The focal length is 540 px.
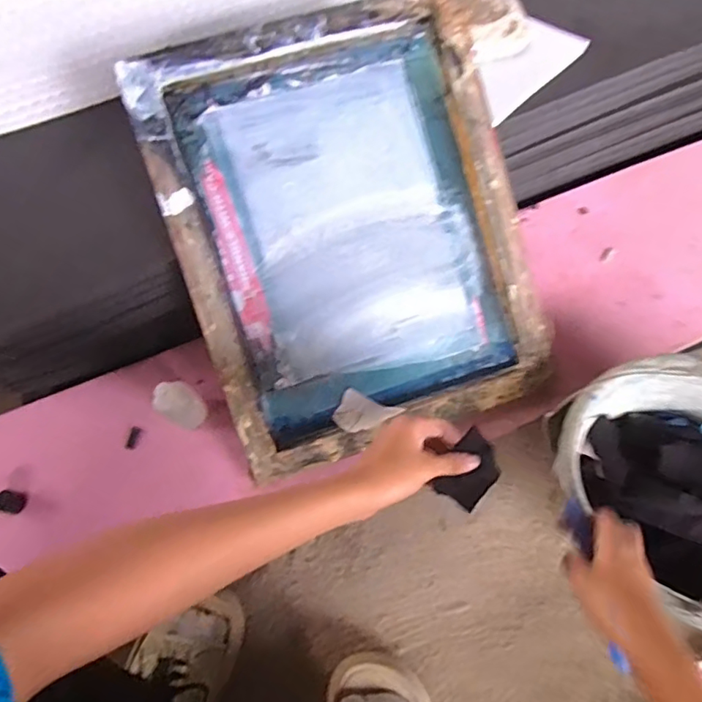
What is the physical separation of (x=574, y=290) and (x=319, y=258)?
1.129 ft

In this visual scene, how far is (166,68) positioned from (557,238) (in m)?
0.525

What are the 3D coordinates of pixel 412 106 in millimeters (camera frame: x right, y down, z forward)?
(69, -275, 589)

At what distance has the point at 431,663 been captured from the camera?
0.583m

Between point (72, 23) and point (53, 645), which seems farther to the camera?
point (72, 23)

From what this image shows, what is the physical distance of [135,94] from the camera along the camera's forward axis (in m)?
0.530

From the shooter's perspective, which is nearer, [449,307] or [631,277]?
[449,307]

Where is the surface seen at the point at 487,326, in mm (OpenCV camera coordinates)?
(160, -29, 625)

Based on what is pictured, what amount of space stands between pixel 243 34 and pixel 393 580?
611mm

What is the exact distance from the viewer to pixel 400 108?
1.928 feet

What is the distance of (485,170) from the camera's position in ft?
1.887

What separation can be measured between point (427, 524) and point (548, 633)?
0.165m

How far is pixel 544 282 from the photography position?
695mm

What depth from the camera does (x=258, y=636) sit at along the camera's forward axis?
602mm

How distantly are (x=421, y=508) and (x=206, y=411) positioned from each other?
11.10 inches

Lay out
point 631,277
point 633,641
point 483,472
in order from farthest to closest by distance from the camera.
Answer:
point 631,277 → point 483,472 → point 633,641

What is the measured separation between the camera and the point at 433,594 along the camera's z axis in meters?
0.610

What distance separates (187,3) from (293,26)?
21.2 centimetres

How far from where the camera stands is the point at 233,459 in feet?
2.171

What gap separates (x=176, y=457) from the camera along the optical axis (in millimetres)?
651

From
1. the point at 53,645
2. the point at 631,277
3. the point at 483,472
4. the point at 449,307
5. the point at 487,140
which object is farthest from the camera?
the point at 631,277

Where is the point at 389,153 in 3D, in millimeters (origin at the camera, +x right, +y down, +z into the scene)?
(44, -223, 594)

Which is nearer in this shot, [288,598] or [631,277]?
[288,598]
